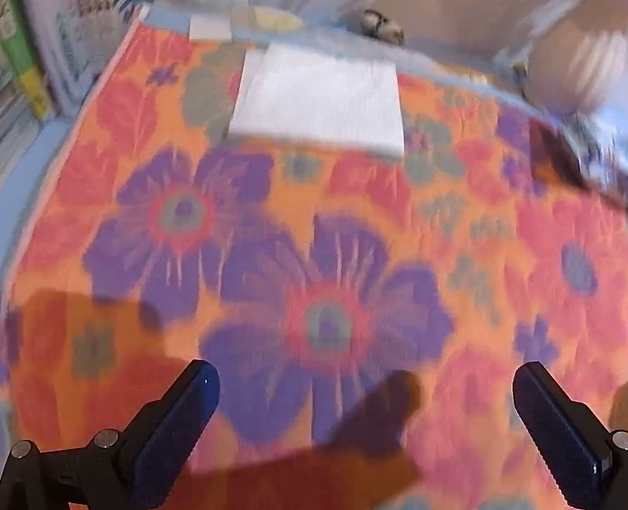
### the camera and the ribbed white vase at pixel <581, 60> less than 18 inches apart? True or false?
True.

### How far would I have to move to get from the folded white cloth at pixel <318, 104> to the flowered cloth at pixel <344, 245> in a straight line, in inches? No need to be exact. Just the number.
4

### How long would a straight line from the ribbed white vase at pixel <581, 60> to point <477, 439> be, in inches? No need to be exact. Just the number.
12

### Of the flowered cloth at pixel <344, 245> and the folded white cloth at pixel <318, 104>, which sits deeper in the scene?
folded white cloth

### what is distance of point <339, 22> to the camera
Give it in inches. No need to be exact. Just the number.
13

